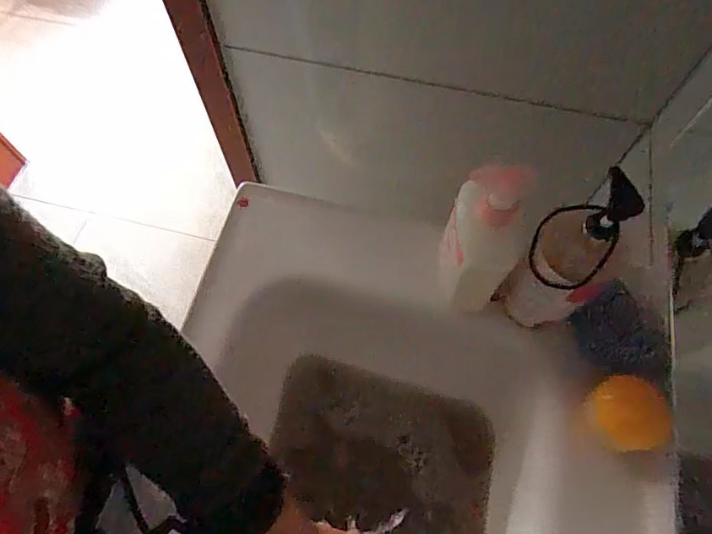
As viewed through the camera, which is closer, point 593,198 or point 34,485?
point 34,485

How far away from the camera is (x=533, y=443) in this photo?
0.515 metres

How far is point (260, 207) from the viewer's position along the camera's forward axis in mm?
604

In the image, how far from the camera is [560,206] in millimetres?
380

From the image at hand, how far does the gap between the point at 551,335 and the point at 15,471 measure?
458 mm

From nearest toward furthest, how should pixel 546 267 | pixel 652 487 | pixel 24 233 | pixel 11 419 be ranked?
pixel 11 419 < pixel 24 233 < pixel 546 267 < pixel 652 487

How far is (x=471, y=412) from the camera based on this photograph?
548mm

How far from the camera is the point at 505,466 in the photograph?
0.523 m

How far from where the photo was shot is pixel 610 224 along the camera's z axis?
1.168 feet

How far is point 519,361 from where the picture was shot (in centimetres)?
52.2

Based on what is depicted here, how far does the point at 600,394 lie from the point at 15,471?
1.463ft

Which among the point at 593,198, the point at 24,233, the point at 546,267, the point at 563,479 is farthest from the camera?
the point at 563,479

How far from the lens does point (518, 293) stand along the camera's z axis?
1.577 ft

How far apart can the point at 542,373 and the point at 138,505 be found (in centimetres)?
40.2

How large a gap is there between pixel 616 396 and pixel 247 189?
45.8cm

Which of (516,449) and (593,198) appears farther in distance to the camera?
(516,449)

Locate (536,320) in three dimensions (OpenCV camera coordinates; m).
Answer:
(0.186, 0.055, 0.489)

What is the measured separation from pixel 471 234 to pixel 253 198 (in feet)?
0.954

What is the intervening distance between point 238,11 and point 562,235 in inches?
21.76

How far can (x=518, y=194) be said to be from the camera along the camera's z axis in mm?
390

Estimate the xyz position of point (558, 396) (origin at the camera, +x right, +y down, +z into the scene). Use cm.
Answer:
(21.5, 13.8, 50.4)

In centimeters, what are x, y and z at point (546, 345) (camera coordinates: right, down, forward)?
(20.2, 8.3, 50.2)

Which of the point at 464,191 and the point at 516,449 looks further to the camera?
the point at 516,449
